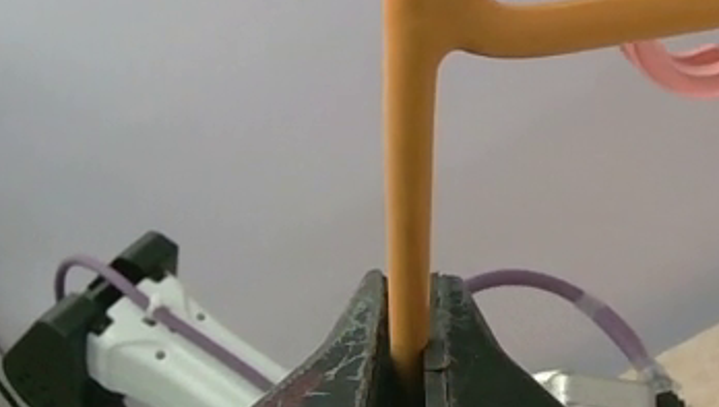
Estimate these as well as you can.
Work out whether the spot at x=517, y=379 or the spot at x=83, y=189 is the more distant one. Return JSON. -> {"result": "spot at x=83, y=189"}
So how far away from us is the spot at x=129, y=377 in this picture? In centimeters, please. Return JSON. -> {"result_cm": 55.4}
What depth would a depth sensor at the camera report for the spot at x=686, y=69? In centimeters, please. Return JSON. -> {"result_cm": 47.7}
In three-dimensional space, how far apart are the spot at x=275, y=9 and the spot at x=556, y=352? In centimeters, please. Return JSON. -> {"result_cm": 46.4}
how far the spot at x=129, y=377 from the spot at x=686, y=69
In centimeters, please. Return JSON. -> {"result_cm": 37.2}
What depth does the camera see the spot at x=637, y=257 at? In centimeters, please. Return JSON. -> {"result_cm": 92.4}
In three-dimensional space, how far apart are the spot at x=83, y=189 and the spot at x=637, y=257? In centimeters, please. Return JSON. -> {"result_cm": 56.3}
